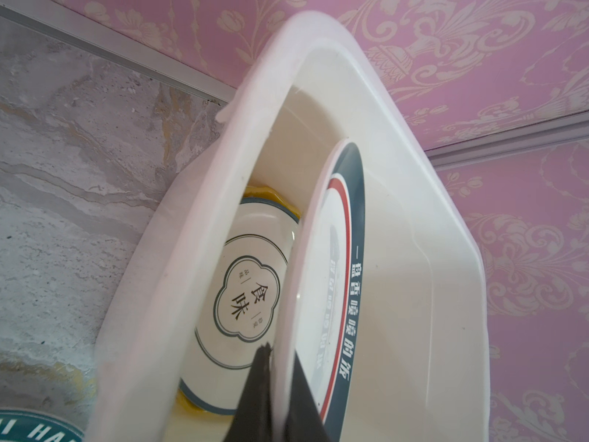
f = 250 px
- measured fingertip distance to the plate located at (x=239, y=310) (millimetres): 148
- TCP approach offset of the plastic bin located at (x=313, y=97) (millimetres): 98
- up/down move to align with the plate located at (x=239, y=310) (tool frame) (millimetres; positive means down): +92
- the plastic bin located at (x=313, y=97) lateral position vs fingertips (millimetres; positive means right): +21
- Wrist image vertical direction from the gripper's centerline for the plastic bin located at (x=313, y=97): up
